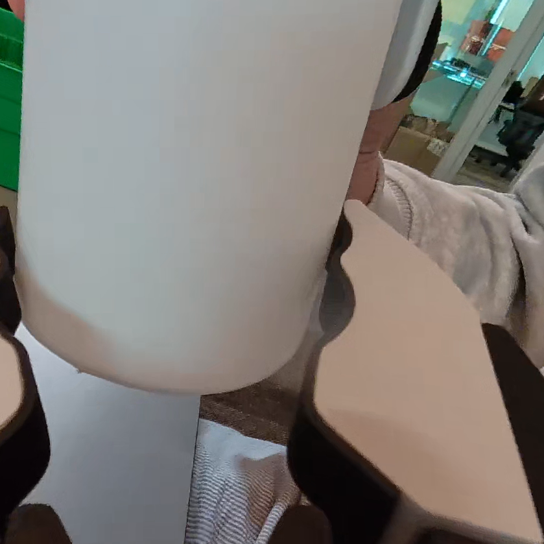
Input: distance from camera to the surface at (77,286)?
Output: Approximately 9.4 centimetres.
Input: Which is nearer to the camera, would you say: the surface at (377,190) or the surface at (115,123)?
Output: The surface at (115,123).
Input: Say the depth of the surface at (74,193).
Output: Approximately 8.7 centimetres.
